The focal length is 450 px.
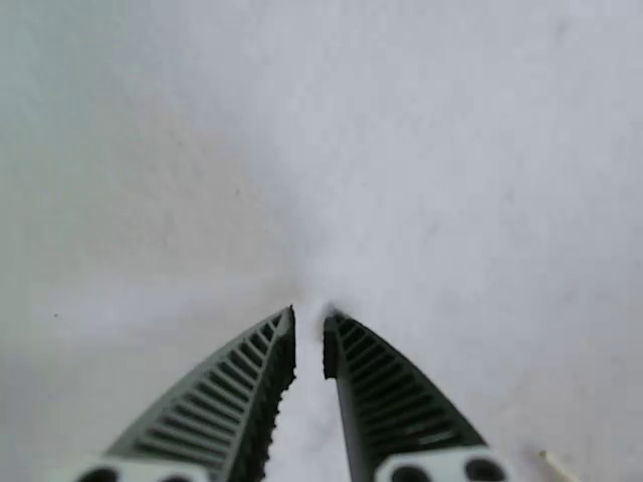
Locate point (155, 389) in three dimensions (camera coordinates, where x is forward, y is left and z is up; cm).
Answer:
(17.2, 6.3, -5.5)

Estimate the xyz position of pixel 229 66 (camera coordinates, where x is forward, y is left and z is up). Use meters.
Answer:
(0.157, 0.032, 0.061)

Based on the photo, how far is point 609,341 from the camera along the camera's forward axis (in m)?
0.18

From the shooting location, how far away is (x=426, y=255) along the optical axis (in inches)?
6.74

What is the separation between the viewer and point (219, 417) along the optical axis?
0.09 metres

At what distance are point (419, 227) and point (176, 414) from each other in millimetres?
112

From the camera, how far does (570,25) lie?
0.16 m

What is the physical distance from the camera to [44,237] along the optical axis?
16.1cm

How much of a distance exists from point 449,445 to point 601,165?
0.437 feet

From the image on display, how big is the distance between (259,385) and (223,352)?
0.01m

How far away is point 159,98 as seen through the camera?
6.18 inches

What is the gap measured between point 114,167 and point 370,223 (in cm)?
9.3

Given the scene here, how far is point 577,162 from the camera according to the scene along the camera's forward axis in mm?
167

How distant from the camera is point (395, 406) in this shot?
9.4 centimetres

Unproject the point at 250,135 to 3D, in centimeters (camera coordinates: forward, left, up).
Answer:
(16.1, 2.6, 3.8)

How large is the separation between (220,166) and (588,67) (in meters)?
0.13

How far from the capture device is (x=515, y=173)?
0.551 ft

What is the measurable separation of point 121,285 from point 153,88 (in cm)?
7.1
